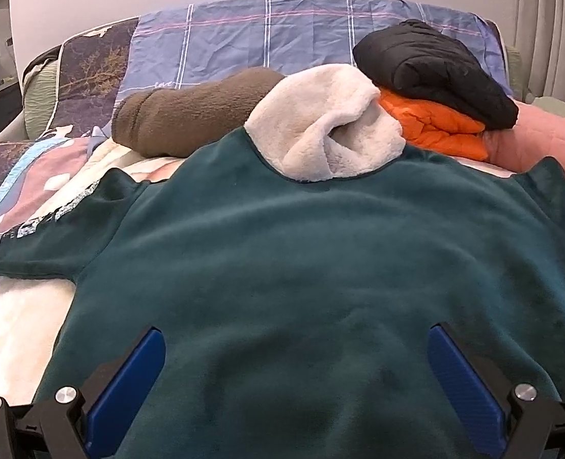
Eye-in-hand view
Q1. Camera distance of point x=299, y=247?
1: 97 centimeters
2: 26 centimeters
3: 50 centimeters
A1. 2

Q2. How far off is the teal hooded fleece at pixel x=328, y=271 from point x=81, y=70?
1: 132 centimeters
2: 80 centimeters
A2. 1

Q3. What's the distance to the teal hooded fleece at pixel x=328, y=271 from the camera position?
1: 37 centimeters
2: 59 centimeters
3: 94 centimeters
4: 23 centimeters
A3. 4

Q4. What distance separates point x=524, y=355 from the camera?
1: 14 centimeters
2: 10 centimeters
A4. 1

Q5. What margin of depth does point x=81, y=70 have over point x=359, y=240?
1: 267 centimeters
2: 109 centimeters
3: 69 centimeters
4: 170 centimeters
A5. 3

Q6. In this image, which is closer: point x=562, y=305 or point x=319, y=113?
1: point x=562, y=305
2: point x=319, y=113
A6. 1

